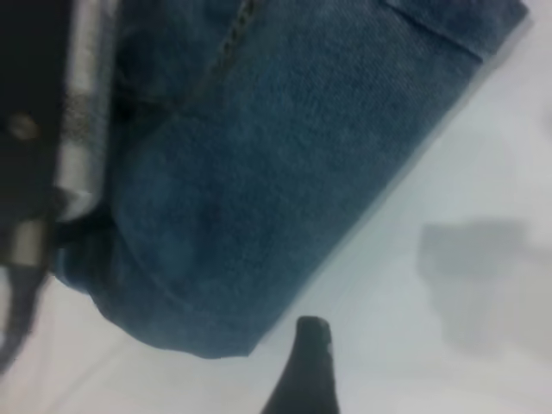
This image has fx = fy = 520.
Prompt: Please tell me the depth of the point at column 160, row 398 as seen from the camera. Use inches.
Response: It's roughly 11.3 in from the lens.

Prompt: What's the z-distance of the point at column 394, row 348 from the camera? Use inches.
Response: Roughly 8.6 in from the viewpoint.

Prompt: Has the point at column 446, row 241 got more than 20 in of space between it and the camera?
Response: no

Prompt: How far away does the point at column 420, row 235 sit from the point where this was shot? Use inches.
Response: About 8.3 in.

